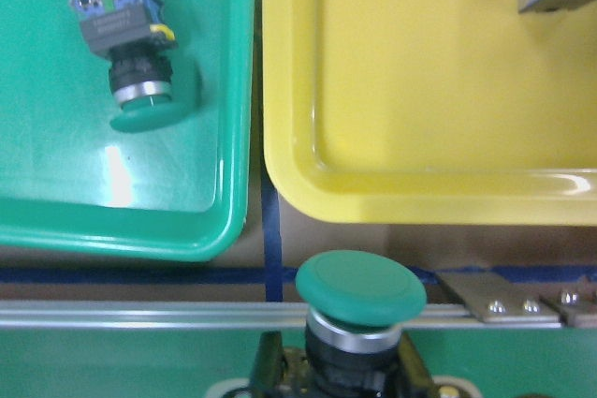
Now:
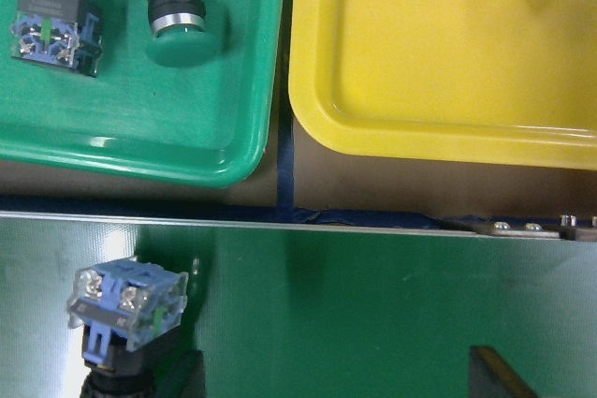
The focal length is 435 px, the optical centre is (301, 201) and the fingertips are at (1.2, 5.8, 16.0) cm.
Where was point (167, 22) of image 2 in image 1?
[131, 94]
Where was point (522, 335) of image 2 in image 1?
out of view
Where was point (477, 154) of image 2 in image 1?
[474, 215]
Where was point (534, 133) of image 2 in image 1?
[539, 181]
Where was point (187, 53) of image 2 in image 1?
[157, 121]
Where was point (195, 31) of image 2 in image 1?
[161, 102]
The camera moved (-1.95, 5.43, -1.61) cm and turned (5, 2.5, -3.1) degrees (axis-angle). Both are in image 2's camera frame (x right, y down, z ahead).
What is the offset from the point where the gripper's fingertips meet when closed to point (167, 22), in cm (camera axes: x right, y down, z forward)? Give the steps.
Same point in image 1: (131, 94)
Lens distortion: small
Without the rotation = (131, 94) rotated by (-5, -2.5, 3.1) degrees = (117, 122)
Parallax in y = 122 - 22 = 100 px
Pixels from centre = 122 - 201 = -79 px
Depth = (focal length · move down - pixels from centre · move ahead) / parallax = (435 · 5.43 - (-79) · (-1.61)) / 100 = (2362.05 - 127.19) / 100 = 2234.86 / 100 = 22.3 cm
Right of the camera = (x - centre x) · depth / focal length = (167 - 301) · 22.3 / 435 = -6.9 cm
Down from the camera = (y - centre y) · depth / focal length = (22 - 201) · 22.3 / 435 = -9.2 cm
From the fingertips = (right, down, depth) - fingertips = (-6.9, -9.2, 22.3) - (1.2, 5.8, 16.0) = (-8.1, -15.0, 6.3) cm
Would closing now pinch that exact spot? no
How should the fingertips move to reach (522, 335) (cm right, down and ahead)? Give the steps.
Same point in image 1: out of view, so can't triangulate
Depth by eye ≈ 19.4 cm
Right of the camera = (x - centre x) · depth / focal length = (522 - 301) · 19.4 / 435 = 9.9 cm
Down from the camera = (y - centre y) · depth / focal length = (335 - 201) · 19.4 / 435 = 6.0 cm
From the fingertips = (right, down, depth) - fingertips = (9.9, 6.0, 19.4) - (1.2, 5.8, 16.0) = (8.7, 0.2, 3.4) cm
Would closing now pinch that exact spot? no
